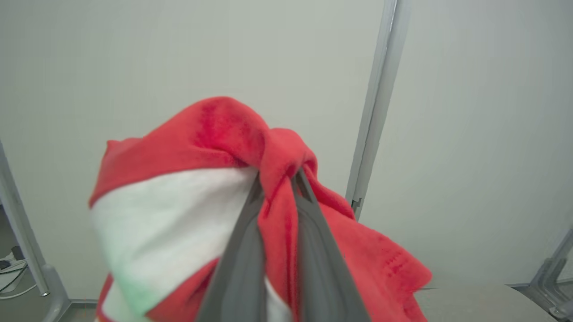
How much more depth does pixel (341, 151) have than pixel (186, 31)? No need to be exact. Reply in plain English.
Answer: Seen from the camera, pixel (341, 151) lies further off than pixel (186, 31) by about 155 millimeters.
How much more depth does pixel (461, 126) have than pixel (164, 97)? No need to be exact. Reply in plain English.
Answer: Seen from the camera, pixel (461, 126) lies further off than pixel (164, 97) by about 120 millimeters.
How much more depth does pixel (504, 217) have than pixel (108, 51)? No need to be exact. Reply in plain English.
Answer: Seen from the camera, pixel (504, 217) lies further off than pixel (108, 51) by about 321 millimeters.
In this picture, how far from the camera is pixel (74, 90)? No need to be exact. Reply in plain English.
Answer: The range from the camera to pixel (74, 90) is 500 millimeters.
